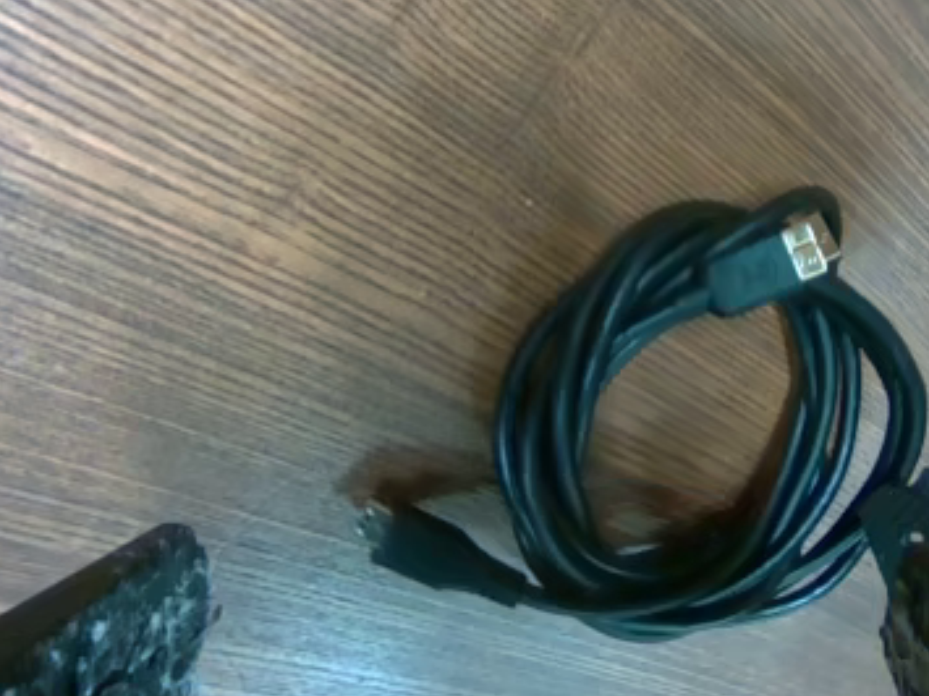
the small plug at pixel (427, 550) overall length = 5 centimeters
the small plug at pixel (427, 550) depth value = 21 centimeters
